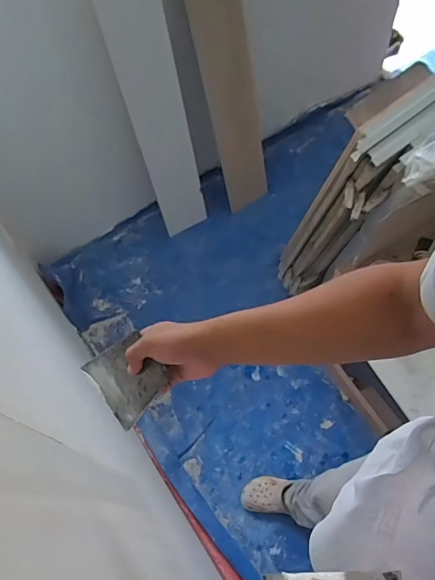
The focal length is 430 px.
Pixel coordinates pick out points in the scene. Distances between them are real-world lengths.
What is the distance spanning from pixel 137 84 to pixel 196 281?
2.256 feet

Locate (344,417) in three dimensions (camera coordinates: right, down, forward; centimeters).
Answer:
(45.3, 45.6, 145.7)

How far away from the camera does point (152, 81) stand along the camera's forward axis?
1.614 m

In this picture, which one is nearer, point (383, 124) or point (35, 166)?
point (383, 124)

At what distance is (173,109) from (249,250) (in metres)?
0.580

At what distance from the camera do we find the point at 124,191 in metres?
1.949

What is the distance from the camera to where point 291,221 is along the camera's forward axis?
1.994 meters

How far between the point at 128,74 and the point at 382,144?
2.882 ft

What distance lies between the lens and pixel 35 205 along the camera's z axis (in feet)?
6.151

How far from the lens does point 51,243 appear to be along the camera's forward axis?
6.577ft

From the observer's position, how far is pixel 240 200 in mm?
2008

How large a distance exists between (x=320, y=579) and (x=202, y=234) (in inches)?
68.73

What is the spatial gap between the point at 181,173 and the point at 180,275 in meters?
0.388

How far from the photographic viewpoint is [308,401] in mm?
1498

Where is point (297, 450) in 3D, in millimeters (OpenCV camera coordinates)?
(285, 569, 1427)

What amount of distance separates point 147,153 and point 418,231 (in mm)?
1026

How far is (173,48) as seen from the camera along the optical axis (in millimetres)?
1569

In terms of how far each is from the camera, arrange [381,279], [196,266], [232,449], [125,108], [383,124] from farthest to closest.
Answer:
[196,266] > [125,108] > [232,449] > [383,124] > [381,279]

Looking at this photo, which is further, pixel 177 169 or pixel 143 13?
pixel 177 169

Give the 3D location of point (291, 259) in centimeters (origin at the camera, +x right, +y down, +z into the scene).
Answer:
(26.8, -9.0, 162.1)

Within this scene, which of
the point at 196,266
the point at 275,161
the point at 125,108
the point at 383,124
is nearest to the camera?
the point at 383,124

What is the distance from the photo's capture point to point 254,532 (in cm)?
128.5

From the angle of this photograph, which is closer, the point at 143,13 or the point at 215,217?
the point at 143,13
